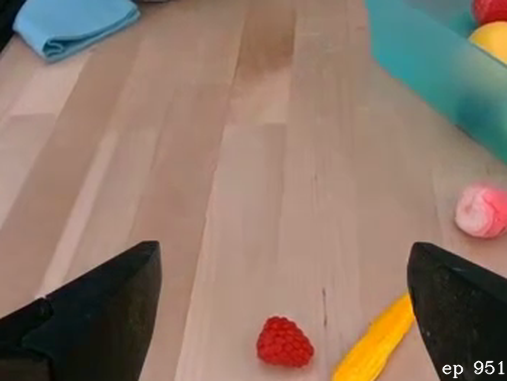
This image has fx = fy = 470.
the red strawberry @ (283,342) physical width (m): 0.025
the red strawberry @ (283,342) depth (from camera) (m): 0.221
